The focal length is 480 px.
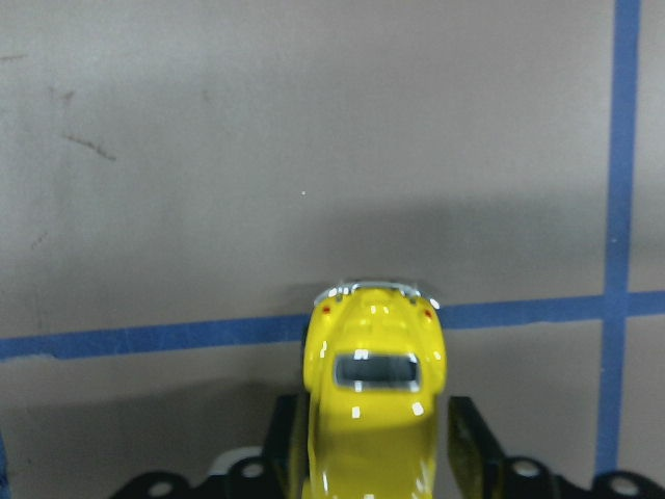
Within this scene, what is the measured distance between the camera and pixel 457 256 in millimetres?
181

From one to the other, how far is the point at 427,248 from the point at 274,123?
0.071 metres

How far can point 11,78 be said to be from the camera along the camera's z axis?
158mm

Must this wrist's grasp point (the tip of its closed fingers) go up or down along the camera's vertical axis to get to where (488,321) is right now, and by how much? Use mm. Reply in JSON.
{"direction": "up", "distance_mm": 30}

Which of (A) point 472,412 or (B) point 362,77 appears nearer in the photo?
(A) point 472,412

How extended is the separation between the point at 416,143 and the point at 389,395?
0.087 metres

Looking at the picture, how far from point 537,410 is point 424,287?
0.230 ft

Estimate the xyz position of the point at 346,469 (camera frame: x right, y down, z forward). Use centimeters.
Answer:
(0.3, 6.6, 14.6)

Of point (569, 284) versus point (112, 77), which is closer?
point (112, 77)

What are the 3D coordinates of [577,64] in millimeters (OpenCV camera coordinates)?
(87, -67, 173)

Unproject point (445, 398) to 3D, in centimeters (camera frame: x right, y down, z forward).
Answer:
(4.3, 5.8, 18.8)

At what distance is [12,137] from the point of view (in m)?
0.161

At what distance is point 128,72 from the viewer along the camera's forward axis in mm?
161

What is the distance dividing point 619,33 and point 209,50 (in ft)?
0.476

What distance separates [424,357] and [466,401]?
18 mm

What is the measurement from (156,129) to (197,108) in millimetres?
16

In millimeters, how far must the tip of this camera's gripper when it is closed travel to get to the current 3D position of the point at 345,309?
39

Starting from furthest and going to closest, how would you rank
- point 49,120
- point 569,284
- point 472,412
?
point 569,284, point 49,120, point 472,412

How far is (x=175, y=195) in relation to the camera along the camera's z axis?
0.169 m

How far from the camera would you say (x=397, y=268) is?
17.9 centimetres

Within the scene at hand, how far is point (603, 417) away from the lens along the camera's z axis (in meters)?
0.196

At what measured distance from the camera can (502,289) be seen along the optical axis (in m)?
0.184

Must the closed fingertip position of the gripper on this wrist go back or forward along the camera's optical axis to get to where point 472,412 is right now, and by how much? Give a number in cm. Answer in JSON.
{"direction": "back", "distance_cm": 1.9}

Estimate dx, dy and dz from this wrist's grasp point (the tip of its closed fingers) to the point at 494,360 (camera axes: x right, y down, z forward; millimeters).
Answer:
(50, -15, 28)

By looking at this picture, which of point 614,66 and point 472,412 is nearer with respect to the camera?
point 472,412

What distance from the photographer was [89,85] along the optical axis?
0.161m

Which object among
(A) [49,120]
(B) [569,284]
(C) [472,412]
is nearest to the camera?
(C) [472,412]
